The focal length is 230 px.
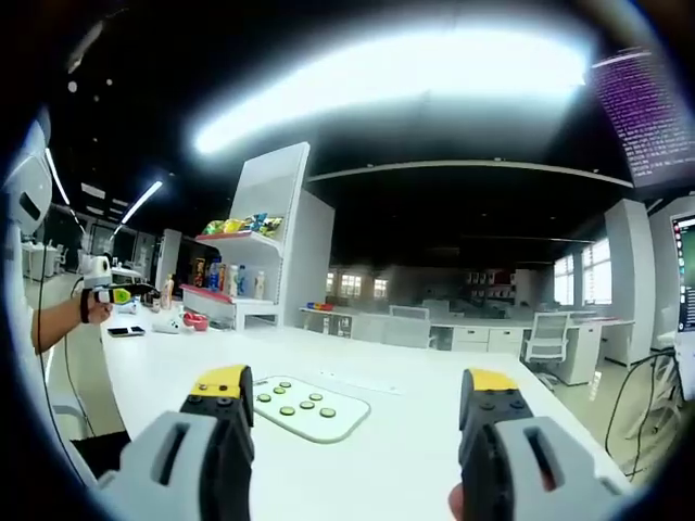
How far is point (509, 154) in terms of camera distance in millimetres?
2189

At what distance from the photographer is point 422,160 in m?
2.750

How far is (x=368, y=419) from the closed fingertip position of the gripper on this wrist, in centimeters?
37.7

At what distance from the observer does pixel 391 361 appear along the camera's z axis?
853 millimetres

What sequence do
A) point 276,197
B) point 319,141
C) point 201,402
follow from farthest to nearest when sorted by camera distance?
point 319,141 → point 276,197 → point 201,402

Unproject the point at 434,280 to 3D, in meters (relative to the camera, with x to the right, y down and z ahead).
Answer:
(1.427, 0.358, 4.177)

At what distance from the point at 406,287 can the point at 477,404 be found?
4.358 metres

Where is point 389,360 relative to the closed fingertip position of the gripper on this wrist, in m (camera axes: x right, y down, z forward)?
(0.109, 0.346, 0.734)

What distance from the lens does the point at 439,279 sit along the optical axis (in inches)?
163.50

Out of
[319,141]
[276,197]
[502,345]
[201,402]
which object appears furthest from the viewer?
[319,141]

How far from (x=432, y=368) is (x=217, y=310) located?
3.685 ft

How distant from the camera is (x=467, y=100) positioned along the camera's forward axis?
1681mm

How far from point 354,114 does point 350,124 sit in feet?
0.555

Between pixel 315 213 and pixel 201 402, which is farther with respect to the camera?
pixel 315 213

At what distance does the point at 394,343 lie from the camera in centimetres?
121.6

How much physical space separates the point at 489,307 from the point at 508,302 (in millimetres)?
425

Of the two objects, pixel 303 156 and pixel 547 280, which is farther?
pixel 547 280

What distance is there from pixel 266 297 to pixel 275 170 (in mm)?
957

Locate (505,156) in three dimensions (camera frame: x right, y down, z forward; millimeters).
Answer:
(1849, -1331, 2254)

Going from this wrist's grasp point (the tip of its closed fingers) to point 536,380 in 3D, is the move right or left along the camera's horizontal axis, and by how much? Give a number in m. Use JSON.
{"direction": "right", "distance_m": 0.572}

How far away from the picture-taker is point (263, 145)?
2681 millimetres

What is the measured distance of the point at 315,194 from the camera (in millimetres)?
4160

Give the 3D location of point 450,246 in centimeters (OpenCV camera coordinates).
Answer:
(176.1, -28.8, 421.8)

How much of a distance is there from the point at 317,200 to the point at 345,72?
2673mm

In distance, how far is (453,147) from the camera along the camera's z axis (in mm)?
2379

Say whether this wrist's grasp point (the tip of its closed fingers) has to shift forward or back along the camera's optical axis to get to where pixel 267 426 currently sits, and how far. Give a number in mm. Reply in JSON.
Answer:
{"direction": "forward", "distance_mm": 185}

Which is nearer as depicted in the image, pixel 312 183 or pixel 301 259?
pixel 301 259
